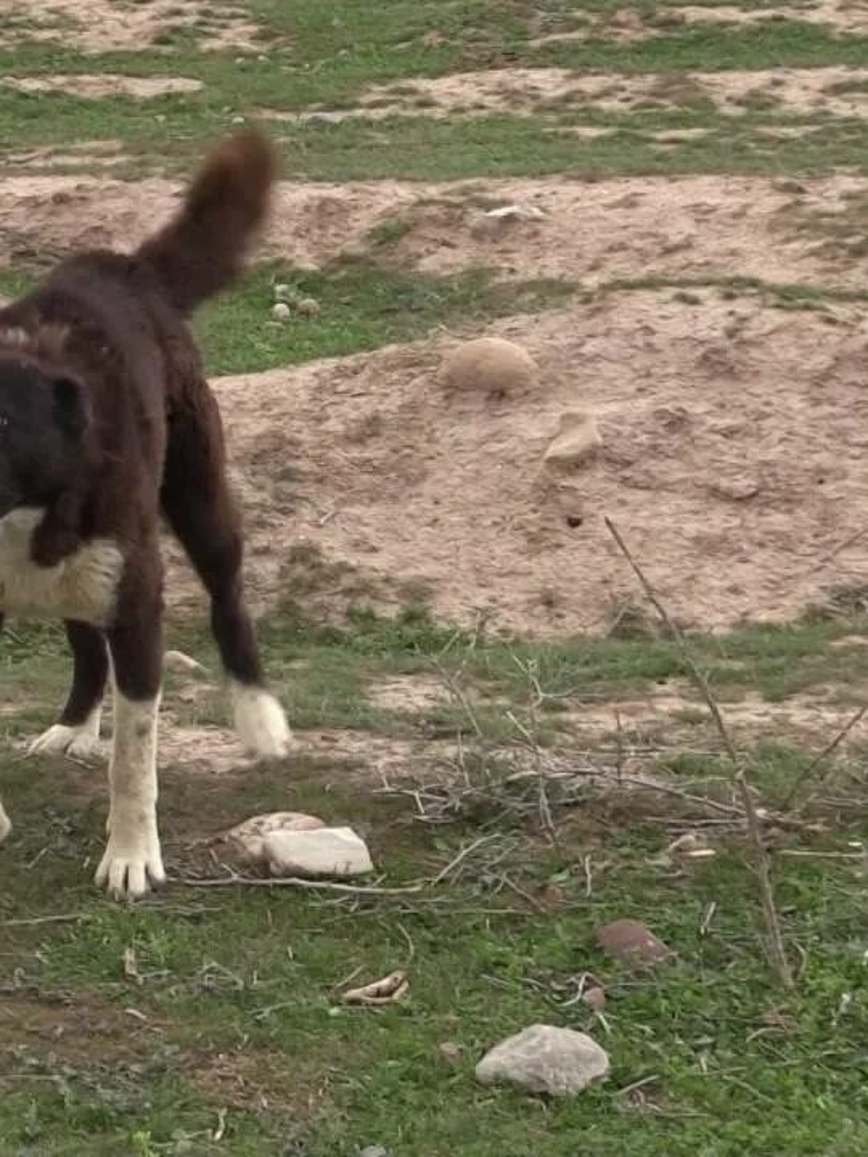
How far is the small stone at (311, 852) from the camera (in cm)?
625.8
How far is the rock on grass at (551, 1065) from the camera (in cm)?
511.3
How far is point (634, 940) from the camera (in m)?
5.738
